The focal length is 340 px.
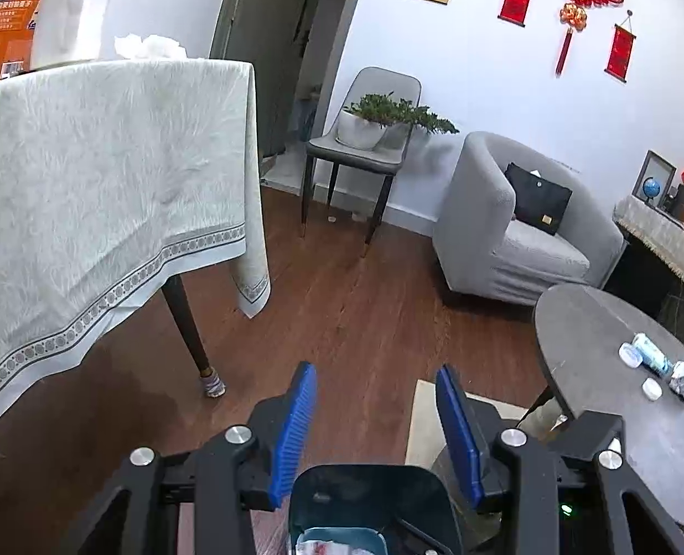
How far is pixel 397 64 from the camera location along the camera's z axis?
4.856 ft

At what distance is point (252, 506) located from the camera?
0.070 metres

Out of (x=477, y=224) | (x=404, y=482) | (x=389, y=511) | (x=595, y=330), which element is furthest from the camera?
(x=477, y=224)

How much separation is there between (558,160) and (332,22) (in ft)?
6.971

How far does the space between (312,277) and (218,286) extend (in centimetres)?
35.4

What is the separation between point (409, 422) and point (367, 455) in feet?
0.520

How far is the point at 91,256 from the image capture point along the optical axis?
0.884 ft

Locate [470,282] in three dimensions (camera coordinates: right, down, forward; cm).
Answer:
(47.1, 1.6, 119.4)

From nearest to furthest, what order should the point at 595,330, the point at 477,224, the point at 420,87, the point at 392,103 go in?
the point at 595,330, the point at 477,224, the point at 392,103, the point at 420,87

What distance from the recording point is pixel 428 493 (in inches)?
16.59

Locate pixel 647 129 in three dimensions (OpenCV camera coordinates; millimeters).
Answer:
(1631, -842, 1151)

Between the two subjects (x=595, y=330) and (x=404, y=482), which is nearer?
(x=595, y=330)

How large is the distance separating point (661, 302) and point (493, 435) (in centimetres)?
213.8

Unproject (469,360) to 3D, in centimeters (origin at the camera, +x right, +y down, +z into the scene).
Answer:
(42.4, 28.0, 105.9)

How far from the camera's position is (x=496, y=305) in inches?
54.64

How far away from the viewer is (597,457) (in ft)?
0.191

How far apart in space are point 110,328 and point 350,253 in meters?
1.234

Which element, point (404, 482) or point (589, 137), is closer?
point (404, 482)

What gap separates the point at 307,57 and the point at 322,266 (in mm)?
2067

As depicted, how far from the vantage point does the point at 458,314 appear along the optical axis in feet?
4.163

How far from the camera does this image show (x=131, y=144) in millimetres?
276

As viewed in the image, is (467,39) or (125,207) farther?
(467,39)

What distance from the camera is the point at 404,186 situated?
1.784m
